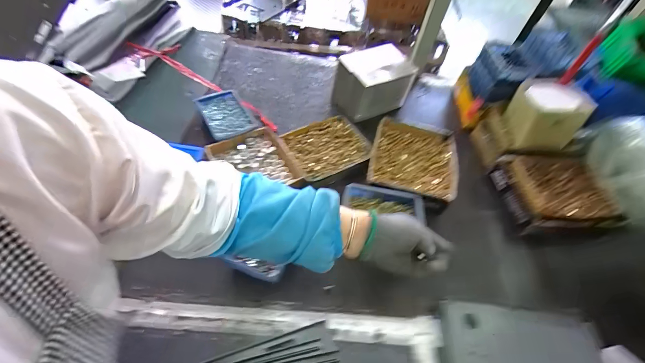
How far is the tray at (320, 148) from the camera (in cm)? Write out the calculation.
Edge pixels: (296, 161), (361, 133)
Real size ≈ 15.3 cm
Size in pixels = √((361 - 296)² + (161 - 133)²) = 71 px
Focal length ≈ 300 px
Depth = focal length · real size / size in pixels = 300 · 15.3 / 71 = 64.6 cm
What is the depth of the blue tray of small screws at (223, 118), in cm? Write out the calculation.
Edge pixels: (215, 92), (237, 135)
Real size ≈ 10.7 cm
Size in pixels = √((237 - 215)² + (135 - 92)²) = 48 px
Depth = focal length · real size / size in pixels = 300 · 10.7 / 48 = 66.9 cm
